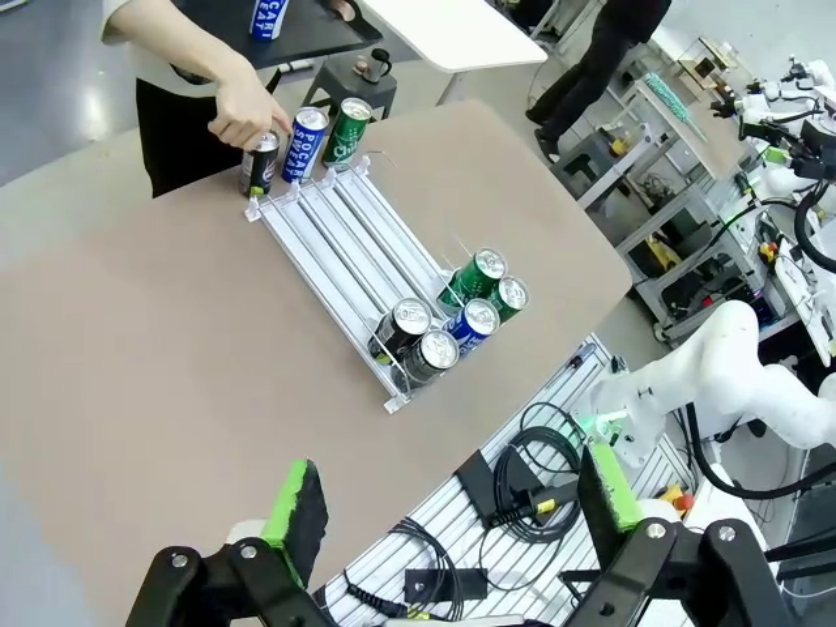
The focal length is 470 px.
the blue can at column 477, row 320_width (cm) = 7
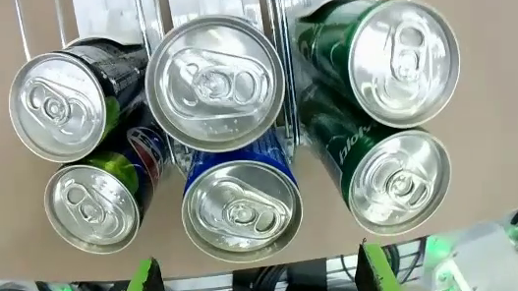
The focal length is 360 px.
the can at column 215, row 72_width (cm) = 5
